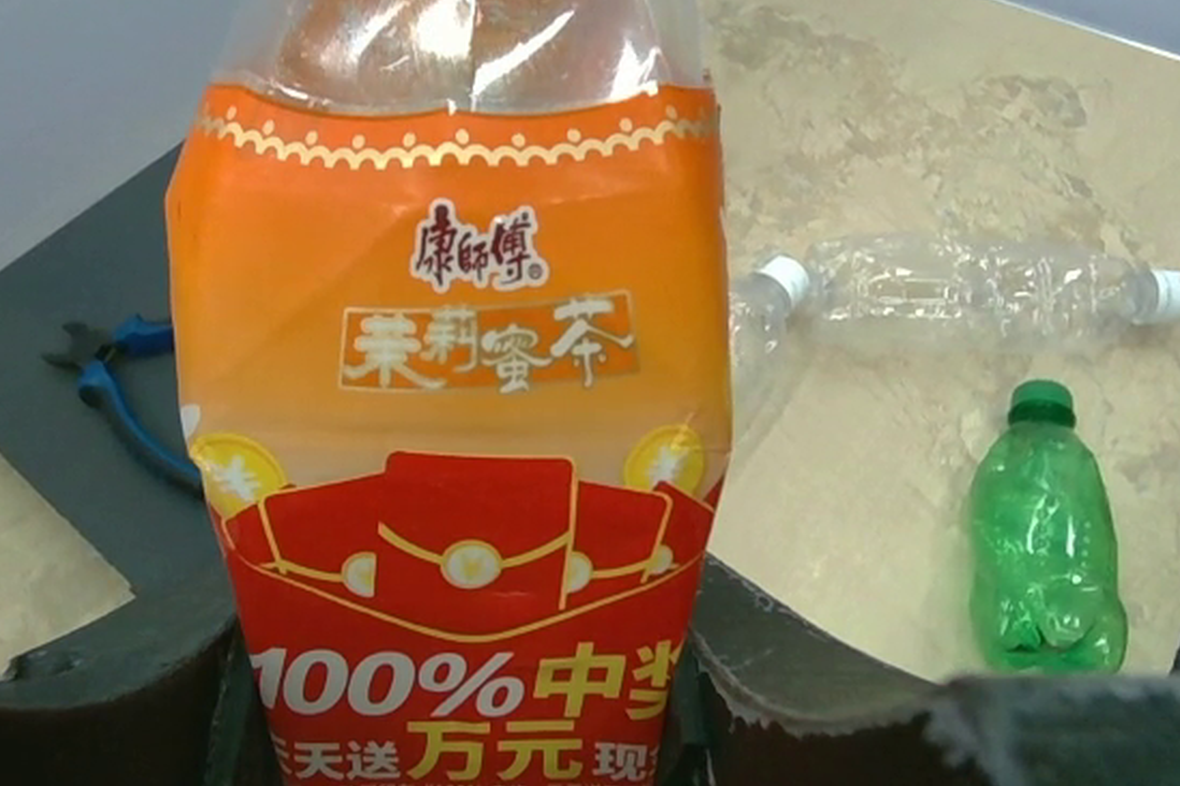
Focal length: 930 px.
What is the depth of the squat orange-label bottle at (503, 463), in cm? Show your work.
Physical size ≈ 4.5 cm
Edges: (198, 463), (725, 463)
Apparent size = 725 − 198 = 527 px
Distance = focal length × physical size / apparent size = 930 × 4.5 / 527 = 7.9 cm
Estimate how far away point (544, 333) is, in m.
0.077
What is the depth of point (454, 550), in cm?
8.0
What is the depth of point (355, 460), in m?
0.079
